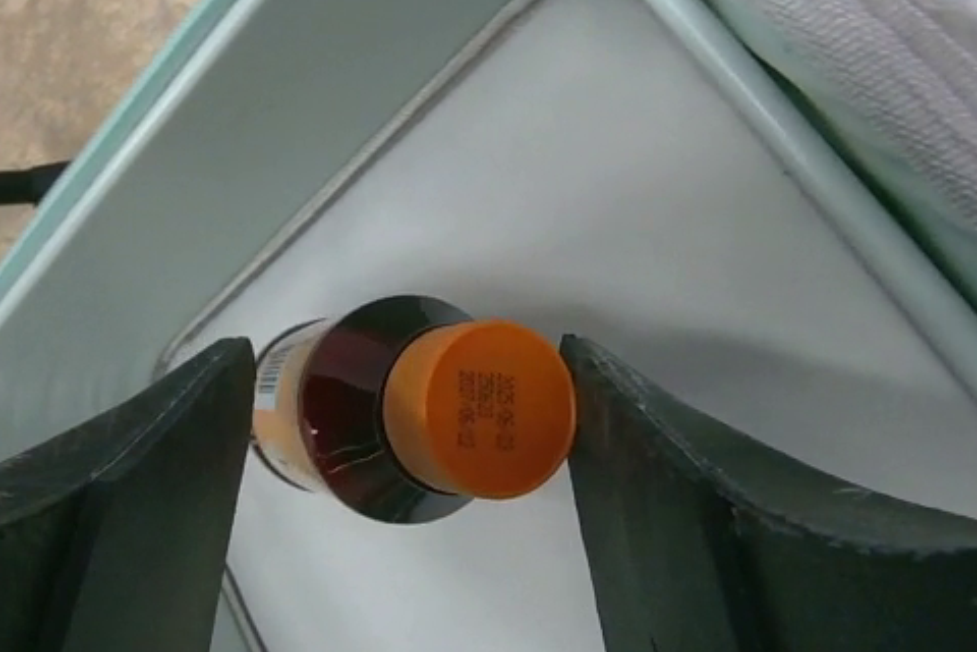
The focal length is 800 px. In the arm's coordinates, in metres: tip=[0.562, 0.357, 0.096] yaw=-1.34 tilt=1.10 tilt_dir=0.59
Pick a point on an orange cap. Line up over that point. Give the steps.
Orange cap: at (414, 410)
Where the gripper would land: (401, 355)
Offset right in the image: about 0.021 m
Offset up in the image: about -0.007 m
Image right, in the arm's axes = (cos(yaw), sin(yaw)) = (cos(-1.34), sin(-1.34)) = (0.229, -0.973)
Image up, in the arm's axes = (-sin(yaw), cos(yaw)) = (0.973, 0.229)
Move = offset right * image right + offset up * image up = 0.021 * (0.229, -0.973) + (-0.007) * (0.973, 0.229) = (-0.002, -0.022) m
Goal = tip + move = (0.562, 0.357) + (-0.002, -0.022) = (0.560, 0.335) m
Length of the move = sqrt((-0.002)^2 + (-0.022)^2) = 0.022 m
Lined up before moving (within 0.02 m)? 0.022 >= 0.02, so no
